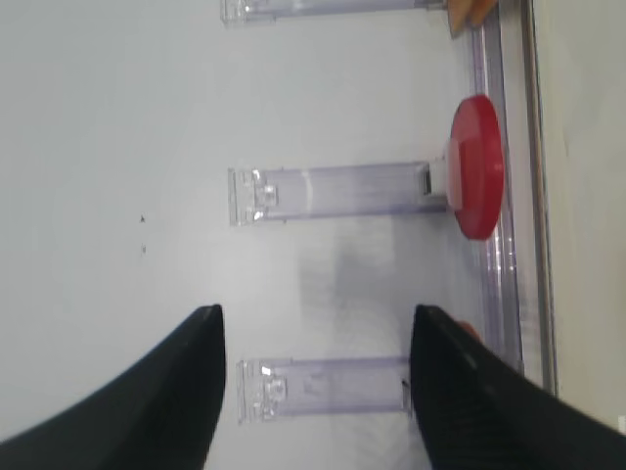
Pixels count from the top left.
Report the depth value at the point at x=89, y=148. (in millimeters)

Close to 335 millimeters.

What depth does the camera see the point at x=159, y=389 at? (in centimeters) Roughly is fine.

Roughly 8 centimeters.

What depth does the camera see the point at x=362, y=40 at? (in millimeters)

The camera is 333 millimeters from the point at x=362, y=40.

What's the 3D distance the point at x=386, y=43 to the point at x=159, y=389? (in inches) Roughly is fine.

I get 12 inches.

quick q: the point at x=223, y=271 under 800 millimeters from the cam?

Yes.

